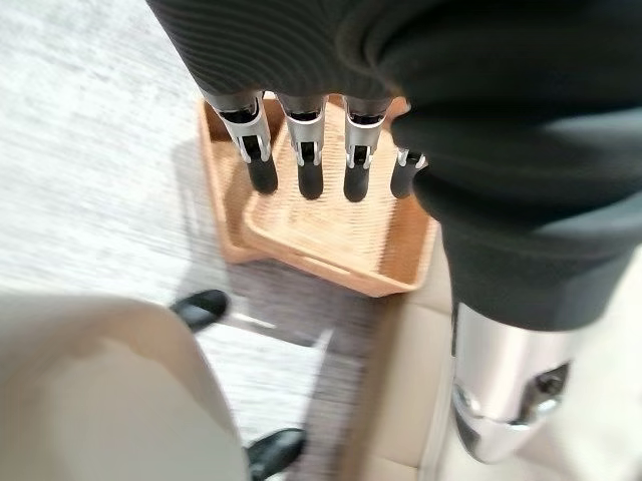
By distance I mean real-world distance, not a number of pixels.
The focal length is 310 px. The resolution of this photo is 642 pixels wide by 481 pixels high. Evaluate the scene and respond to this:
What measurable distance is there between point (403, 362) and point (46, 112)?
0.748 m

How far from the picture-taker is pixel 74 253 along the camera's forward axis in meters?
0.544

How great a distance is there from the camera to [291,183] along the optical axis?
567 millimetres

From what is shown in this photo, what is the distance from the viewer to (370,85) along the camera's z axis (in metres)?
0.080

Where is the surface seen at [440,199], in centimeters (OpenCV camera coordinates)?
(2.5, -1.3, 6.9)

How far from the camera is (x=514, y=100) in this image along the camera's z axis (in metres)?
0.050

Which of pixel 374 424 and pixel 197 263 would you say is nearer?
pixel 374 424

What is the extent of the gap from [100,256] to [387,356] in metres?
0.524

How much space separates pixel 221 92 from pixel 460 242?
0.264ft

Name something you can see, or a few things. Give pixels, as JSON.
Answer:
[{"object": "basket", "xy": [332, 235]}]

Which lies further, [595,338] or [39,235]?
[39,235]

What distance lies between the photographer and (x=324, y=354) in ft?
2.212

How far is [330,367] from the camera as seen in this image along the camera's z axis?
26.56 inches

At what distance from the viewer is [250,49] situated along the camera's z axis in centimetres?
7.2

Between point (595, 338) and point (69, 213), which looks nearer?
point (595, 338)

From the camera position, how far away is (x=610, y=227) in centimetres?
5.3

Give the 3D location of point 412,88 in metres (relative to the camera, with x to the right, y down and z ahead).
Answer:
(0.016, -0.033, 0.060)

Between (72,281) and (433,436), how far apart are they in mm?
634
